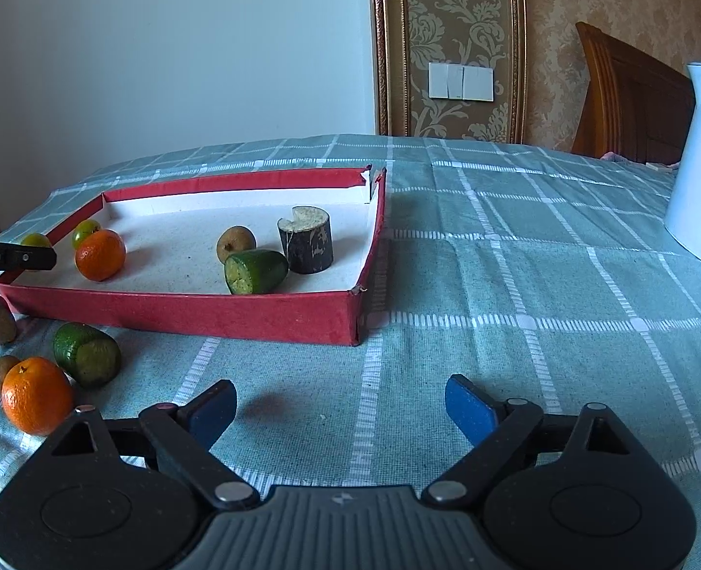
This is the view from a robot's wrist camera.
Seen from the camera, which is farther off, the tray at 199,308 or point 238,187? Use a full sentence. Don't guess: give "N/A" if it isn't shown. Given the tray at 199,308 and point 238,187, the farther one from the lens is point 238,187.
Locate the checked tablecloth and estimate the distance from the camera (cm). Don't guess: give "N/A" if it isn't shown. 539,290, 22.2cm
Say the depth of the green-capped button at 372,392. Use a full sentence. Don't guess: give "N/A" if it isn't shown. N/A
